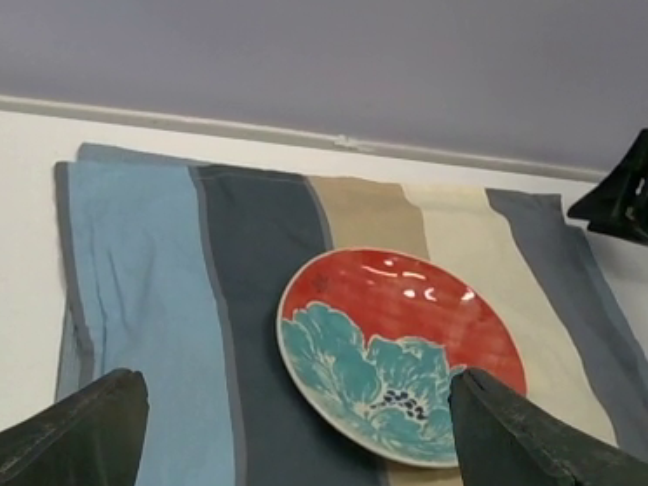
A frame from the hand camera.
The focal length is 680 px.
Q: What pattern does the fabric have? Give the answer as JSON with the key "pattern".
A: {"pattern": "wide stripes"}
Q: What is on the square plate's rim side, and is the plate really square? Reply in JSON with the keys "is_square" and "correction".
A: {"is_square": false, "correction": "The plate is round, with a thin pale rim."}
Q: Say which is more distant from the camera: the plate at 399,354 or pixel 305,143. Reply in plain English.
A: From the camera's viewpoint, the farther of the plate at 399,354 and pixel 305,143 is pixel 305,143.
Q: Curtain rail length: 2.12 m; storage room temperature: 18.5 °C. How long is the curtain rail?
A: The curtain rail is 2.12 m long.
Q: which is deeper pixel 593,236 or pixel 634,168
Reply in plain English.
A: Of the pair pixel 593,236 and pixel 634,168, the one farther out is pixel 593,236.
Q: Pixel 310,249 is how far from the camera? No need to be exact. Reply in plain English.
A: Pixel 310,249 appears at a camera distance of 24 inches.
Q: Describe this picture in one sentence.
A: A red plate with a turquoise flower on it rests on a striped cloth on a white surface, with dark gripper fingers at the bottom edge.
